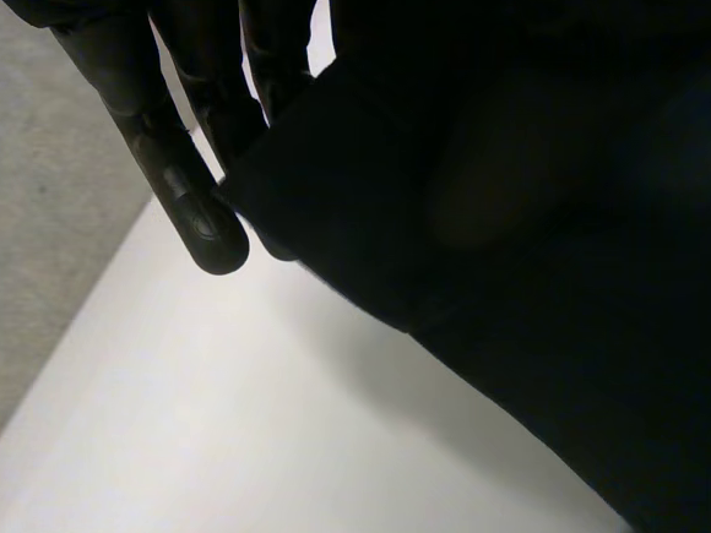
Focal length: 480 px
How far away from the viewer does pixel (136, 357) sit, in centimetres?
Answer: Approx. 38 centimetres
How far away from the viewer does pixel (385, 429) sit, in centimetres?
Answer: Approx. 19 centimetres
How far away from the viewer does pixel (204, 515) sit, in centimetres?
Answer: Approx. 24 centimetres
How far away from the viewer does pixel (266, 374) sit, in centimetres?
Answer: Approx. 26 centimetres
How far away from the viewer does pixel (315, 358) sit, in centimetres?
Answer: Approx. 24 centimetres
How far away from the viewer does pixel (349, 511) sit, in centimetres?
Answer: Approx. 19 centimetres
